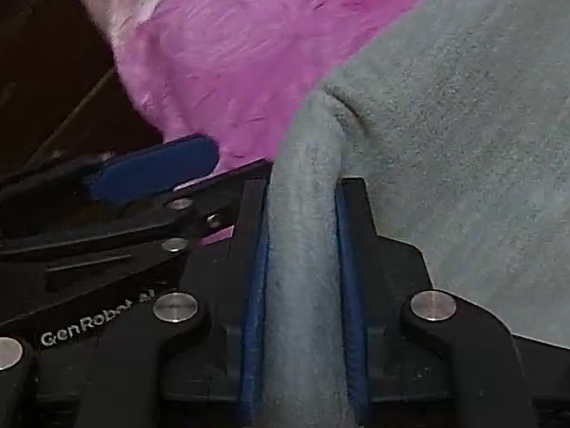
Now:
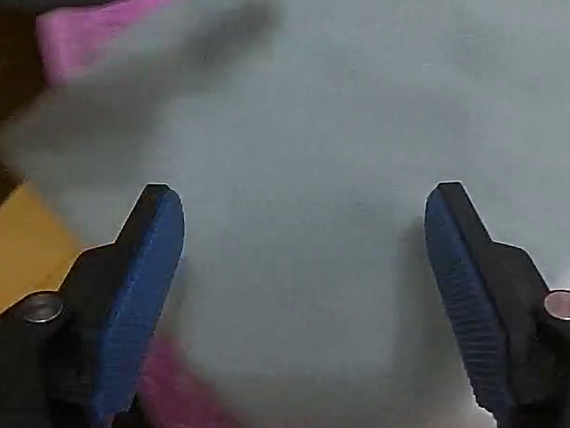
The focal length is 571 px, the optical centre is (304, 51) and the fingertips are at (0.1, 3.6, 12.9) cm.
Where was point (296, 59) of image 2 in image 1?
[421, 189]
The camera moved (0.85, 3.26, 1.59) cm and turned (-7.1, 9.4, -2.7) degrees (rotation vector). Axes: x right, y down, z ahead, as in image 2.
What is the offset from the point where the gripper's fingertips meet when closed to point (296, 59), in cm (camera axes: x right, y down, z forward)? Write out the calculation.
In image 1: (421, 189)
Lens distortion: too large to triangulate
Depth by eye: about 18.1 cm
Right of the camera = (x - centre x) * depth / focal length = (296 - 304) * 18.1 / 571 = -0.3 cm
Down from the camera = (y - centre y) * depth / focal length = (59 - 51) * 18.1 / 571 = 0.3 cm
Offset = (right, down, depth) - fingertips = (-0.3, 0.3, 18.1) - (0.1, 3.6, 12.9) = (-0.4, -3.3, 5.2) cm
Between the fingers? no
